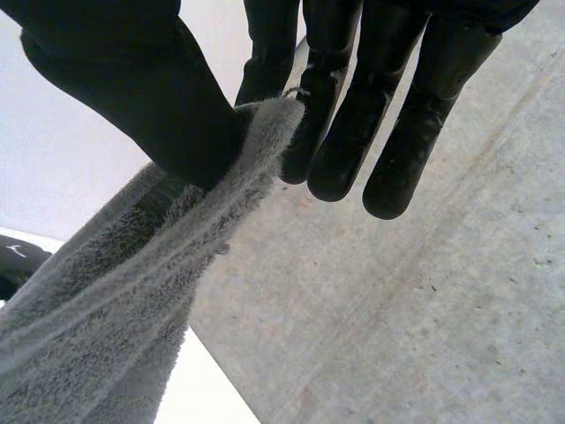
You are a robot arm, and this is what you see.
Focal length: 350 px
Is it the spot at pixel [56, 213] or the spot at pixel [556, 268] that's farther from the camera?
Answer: The spot at pixel [56, 213].
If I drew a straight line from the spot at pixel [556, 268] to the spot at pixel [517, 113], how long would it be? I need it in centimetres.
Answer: approx 29.1 cm
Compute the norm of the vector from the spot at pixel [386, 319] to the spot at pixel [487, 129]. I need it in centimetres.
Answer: I'd say 41.5 cm.
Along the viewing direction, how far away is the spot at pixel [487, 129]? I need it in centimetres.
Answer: The camera is 66.9 cm from the spot at pixel [487, 129].
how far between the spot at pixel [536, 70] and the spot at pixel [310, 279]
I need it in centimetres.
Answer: Roughly 60.1 cm.
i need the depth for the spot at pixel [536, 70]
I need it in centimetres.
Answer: The camera is 65.9 cm from the spot at pixel [536, 70].
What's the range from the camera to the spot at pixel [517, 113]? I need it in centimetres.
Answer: The camera is 65.2 cm from the spot at pixel [517, 113].
